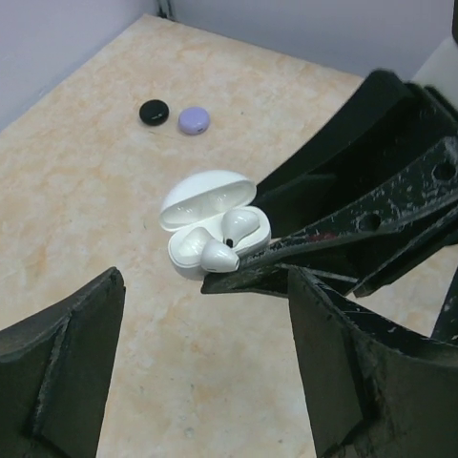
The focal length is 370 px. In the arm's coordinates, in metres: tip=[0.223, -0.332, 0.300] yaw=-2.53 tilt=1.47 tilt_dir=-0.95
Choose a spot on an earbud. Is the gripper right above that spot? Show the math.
Earbud: at (240, 221)
Where the gripper would land: (243, 402)
Gap right in the image ≈ 0.015 m
Gap up in the image ≈ 0.028 m
Image right, in the arm's axes = (cos(yaw), sin(yaw)) = (cos(-2.53), sin(-2.53)) = (-0.819, -0.574)
Image up, in the arm's axes = (-sin(yaw), cos(yaw)) = (0.574, -0.819)
Move = gap right * image right + gap up * image up = 0.015 * (-0.819, -0.574) + 0.028 * (0.574, -0.819) = (0.004, -0.032) m
New position = tip + move = (0.223, -0.332) + (0.004, -0.032) = (0.227, -0.364) m
Length of the move = sqrt(0.004^2 + (-0.032)^2) = 0.032 m
Lined up (within 0.02 m)? 0.032 >= 0.02, so no
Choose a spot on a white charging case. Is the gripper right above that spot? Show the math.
White charging case: at (197, 202)
Where the gripper would land: (243, 402)
Gap right in the image ≈ -0.004 m
Gap up in the image ≈ 0.034 m
Image right, in the arm's axes = (cos(yaw), sin(yaw)) = (cos(-2.53), sin(-2.53)) = (-0.819, -0.574)
Image up, in the arm's axes = (-sin(yaw), cos(yaw)) = (0.574, -0.819)
Move = gap right * image right + gap up * image up = -0.004 * (-0.819, -0.574) + 0.034 * (0.574, -0.819) = (0.023, -0.026) m
New position = tip + move = (0.223, -0.332) + (0.023, -0.026) = (0.246, -0.358) m
Length of the move = sqrt(0.023^2 + (-0.026)^2) = 0.035 m
Lined up (within 0.02 m)? 0.035 >= 0.02, so no
